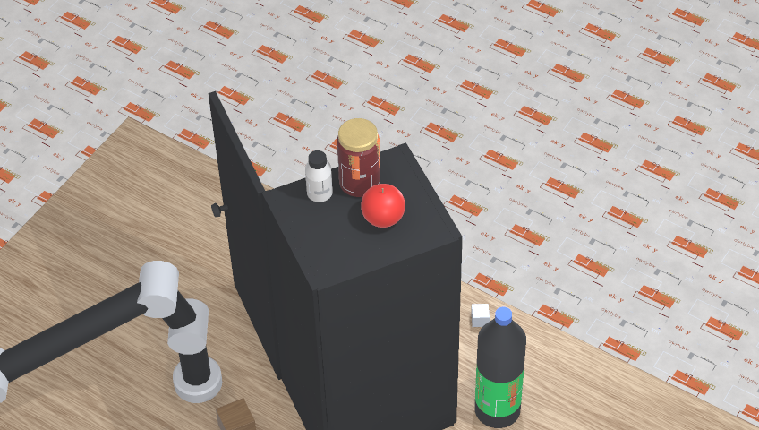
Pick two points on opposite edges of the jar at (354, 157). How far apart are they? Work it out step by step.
True span ≈ 6.8 cm
Edges: (337, 158), (378, 156)
Span in the image = sqrt((378 - 337)^2 + (158 - 156)^2) = 41 px
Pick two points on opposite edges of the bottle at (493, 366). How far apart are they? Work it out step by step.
True span ≈ 8.6 cm
Edges: (476, 366), (523, 368)
Span in the image = sqrt((523 - 476)^2 + (368 - 366)^2) = 47 px
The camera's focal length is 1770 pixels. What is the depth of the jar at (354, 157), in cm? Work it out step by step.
Distance from the camera = focal length * true span / span in the image = 1770 * 6.8 / 41 = 293.6 cm
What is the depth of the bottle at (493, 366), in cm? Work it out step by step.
Distance from the camera = focal length * true span / span in the image = 1770 * 8.6 / 47 = 323.9 cm
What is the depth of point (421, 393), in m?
3.226
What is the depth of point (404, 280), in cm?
293.7
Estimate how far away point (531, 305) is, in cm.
458.5
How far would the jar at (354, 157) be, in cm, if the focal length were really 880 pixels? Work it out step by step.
Distance from the camera = focal length * true span / span in the image = 880 * 6.8 / 41 = 146.0 cm
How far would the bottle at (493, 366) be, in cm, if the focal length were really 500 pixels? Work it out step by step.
Distance from the camera = focal length * true span / span in the image = 500 * 8.6 / 47 = 91.5 cm
